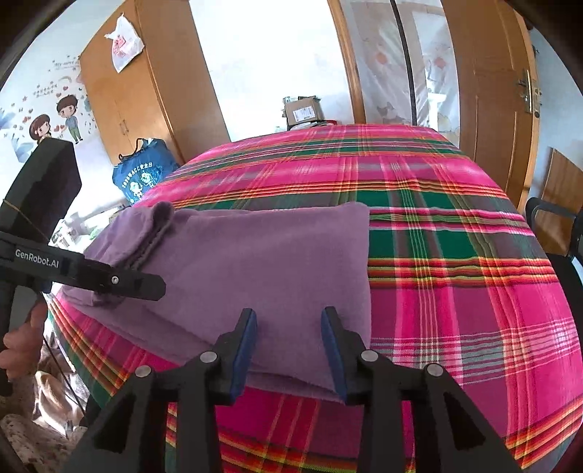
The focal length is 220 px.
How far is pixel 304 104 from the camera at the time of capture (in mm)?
1156

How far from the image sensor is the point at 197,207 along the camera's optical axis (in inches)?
12.91

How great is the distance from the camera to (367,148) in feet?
1.232

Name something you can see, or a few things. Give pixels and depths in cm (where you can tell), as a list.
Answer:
- tall wooden wardrobe (145, 95): 84.3 cm
- cardboard box (304, 110): 116.1 cm
- blue printed bag (145, 174): 77.8 cm
- wooden door (491, 102)

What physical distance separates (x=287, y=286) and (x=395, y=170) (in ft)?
0.830

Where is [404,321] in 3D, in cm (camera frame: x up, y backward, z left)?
(-4.3, -12.5, -7.3)

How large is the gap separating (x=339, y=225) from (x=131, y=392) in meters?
0.159

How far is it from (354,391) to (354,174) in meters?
0.287

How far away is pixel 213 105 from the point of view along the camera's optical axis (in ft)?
4.281

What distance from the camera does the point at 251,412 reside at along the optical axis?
0.338ft

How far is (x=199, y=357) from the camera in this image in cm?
7.6

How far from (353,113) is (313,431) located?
60.84 inches

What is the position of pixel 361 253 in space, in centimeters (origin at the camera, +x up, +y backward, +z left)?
(0.1, -14.5, -4.8)

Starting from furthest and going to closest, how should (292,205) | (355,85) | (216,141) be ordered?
(216,141)
(355,85)
(292,205)

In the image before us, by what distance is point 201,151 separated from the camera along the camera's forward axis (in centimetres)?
128.9

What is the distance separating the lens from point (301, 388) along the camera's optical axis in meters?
0.108

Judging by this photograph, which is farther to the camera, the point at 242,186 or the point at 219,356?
the point at 242,186

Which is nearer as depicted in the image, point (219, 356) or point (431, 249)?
point (219, 356)
